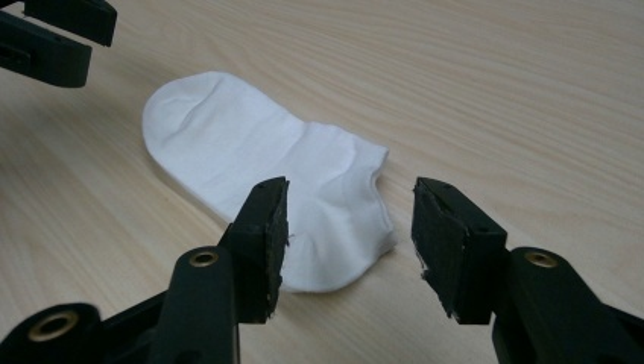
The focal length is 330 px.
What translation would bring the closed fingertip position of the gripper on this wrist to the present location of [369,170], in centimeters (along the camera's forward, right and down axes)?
(6.1, 1.7, -1.2)

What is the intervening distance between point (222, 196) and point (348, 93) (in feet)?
0.38

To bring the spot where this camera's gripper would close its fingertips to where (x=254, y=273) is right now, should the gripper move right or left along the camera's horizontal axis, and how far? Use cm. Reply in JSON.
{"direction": "left", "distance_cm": 2.4}

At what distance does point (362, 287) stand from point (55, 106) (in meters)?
0.26

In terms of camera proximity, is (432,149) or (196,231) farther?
(432,149)

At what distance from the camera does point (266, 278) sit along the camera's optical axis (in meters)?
0.07

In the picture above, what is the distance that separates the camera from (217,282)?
0.202 ft

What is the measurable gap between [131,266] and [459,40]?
10.97 inches

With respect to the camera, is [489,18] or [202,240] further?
[489,18]

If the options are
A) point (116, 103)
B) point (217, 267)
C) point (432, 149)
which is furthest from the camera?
point (116, 103)

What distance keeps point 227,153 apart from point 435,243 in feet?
0.51

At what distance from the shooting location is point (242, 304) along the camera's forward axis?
75mm

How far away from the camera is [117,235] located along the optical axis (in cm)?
18.2

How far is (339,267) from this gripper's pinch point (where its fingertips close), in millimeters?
60

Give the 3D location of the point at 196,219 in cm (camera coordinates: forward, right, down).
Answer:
(18.5, -7.0, 2.1)

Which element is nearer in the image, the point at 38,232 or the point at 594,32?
the point at 38,232

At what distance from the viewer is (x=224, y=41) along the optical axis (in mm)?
283

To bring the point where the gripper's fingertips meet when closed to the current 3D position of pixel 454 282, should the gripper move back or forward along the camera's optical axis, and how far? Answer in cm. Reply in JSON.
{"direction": "back", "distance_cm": 4.3}

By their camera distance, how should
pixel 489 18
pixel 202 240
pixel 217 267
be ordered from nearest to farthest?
pixel 217 267
pixel 202 240
pixel 489 18

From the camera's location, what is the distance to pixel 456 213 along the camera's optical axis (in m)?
0.07

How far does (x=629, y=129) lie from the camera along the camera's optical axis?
202 mm

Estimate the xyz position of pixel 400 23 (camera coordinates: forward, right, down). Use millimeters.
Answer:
(282, 68, -136)

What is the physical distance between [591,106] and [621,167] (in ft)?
0.16

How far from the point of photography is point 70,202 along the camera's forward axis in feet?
0.65

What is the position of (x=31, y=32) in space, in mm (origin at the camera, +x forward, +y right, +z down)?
(140, -124, -64)

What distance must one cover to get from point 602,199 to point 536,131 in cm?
5.3

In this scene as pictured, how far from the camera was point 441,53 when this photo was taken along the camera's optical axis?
0.26 metres
